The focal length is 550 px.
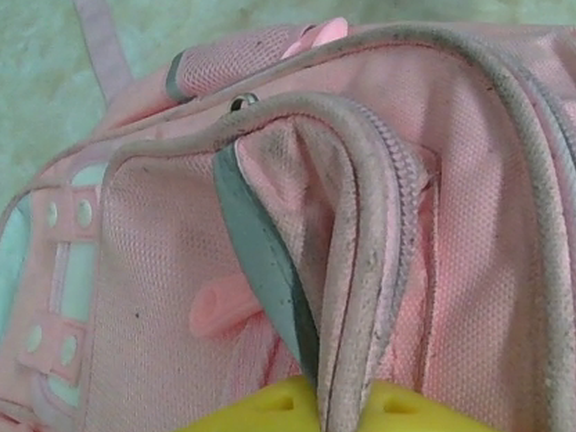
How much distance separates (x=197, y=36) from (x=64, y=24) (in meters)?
0.132

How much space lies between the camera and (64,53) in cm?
45.8

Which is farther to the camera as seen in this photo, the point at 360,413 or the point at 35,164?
the point at 35,164

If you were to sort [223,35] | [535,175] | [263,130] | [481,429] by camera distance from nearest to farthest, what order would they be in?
[481,429] < [535,175] < [263,130] < [223,35]

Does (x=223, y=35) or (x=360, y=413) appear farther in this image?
(x=223, y=35)

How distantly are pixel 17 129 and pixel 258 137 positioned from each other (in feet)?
1.264

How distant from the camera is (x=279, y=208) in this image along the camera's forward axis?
0.378ft

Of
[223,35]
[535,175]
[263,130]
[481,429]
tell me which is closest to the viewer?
[481,429]

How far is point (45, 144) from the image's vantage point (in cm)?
42.9

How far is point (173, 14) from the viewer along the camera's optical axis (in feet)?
1.427

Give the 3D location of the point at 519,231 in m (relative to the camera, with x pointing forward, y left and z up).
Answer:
(0.099, -0.044, -0.003)

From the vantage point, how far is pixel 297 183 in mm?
114

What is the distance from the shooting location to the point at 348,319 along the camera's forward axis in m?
0.082

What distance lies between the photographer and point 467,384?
0.319ft

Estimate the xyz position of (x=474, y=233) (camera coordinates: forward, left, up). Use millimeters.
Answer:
(105, -37, -3)

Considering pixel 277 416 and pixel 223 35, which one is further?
pixel 223 35

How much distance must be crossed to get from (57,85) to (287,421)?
0.435m

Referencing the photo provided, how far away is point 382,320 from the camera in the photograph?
0.271 feet

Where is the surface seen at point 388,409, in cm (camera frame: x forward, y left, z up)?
(7.9, -1.5, -2.8)

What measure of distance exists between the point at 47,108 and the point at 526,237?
42.5cm

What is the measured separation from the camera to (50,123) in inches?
17.15

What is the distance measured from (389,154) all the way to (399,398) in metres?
0.040

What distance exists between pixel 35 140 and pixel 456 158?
398 mm
